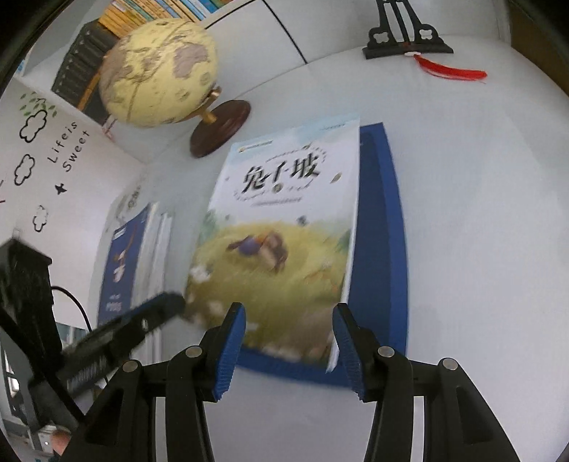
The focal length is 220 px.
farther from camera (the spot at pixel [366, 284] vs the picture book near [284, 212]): The picture book near [284, 212]
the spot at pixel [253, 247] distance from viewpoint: 189 millimeters
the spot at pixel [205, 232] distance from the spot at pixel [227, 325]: 160 millimeters
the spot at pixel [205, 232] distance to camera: 230 millimeters
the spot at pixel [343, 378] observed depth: 117 millimeters
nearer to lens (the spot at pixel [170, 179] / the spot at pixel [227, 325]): The spot at pixel [227, 325]
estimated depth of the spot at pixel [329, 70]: 292 millimeters
